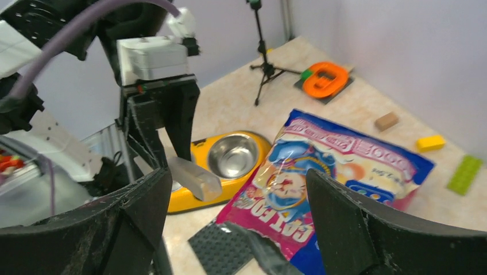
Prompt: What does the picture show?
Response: It shows a robot workspace seen past dark gripper fingers, with another robot arm at the left and assorted objects on a light table.

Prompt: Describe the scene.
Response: A light tabletop holds a red and dark blue printed item that looks like fabric or a bag, a yellow tray with a metal bowl, and a few small colored blocks. A black and white robot arm reaches in from the left, and dark gripper fingers fill the foreground. A round orange object and a small black stand sit toward the back, near a pale wall.

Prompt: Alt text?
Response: Robot arm over a table with a metal bowl, a printed red and blue item and small blocks.

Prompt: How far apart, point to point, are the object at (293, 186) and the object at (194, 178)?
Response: around 21.5 cm

